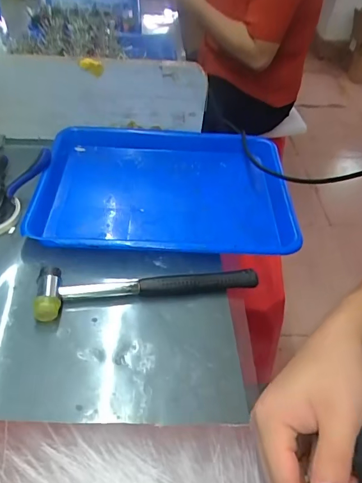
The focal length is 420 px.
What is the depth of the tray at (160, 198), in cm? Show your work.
Edge pixels: (22, 220), (302, 233)
Real size parallel to the image plane ≈ 38.6 cm
Apparent size = √((302 - 22)² + (233 - 220)²) = 280 px
Depth = focal length × real size / apparent size = 420 × 38.6 / 280 = 57.9 cm
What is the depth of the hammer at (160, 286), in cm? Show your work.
Edge pixels: (38, 285), (258, 285)
Real size parallel to the image plane ≈ 24.3 cm
Apparent size = 258 - 38 = 220 px
Depth = focal length × real size / apparent size = 420 × 24.3 / 220 = 46.4 cm
